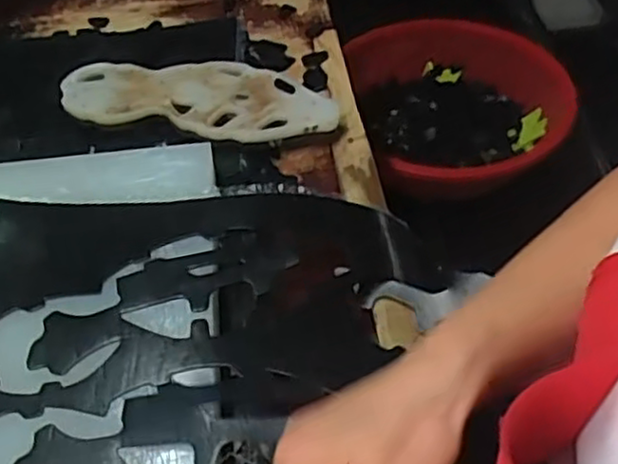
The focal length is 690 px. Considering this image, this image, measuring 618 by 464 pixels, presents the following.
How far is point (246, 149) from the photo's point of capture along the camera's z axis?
645mm

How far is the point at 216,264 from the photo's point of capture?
0.518 metres

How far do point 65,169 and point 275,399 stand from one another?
287 millimetres

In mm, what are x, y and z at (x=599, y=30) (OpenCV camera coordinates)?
(721, -506, 1886)

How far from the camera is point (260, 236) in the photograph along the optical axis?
1.741ft

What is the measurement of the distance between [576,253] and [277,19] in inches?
21.87

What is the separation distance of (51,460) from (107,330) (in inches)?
3.90

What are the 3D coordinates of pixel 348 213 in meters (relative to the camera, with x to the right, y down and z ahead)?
(0.028, -0.014, 0.562)

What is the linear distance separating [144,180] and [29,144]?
192 millimetres

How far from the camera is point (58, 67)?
0.752 m

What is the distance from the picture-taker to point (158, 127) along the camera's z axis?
2.228 feet

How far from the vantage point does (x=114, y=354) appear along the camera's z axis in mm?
467

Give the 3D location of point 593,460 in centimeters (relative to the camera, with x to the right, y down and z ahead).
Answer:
(9.9, 8.2, 25.8)

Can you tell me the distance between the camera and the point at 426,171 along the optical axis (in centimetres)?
107.9

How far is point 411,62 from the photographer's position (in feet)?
4.364

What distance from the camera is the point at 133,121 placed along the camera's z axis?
66.7cm

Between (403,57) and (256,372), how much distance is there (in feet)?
3.192

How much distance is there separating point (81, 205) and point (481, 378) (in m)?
0.376
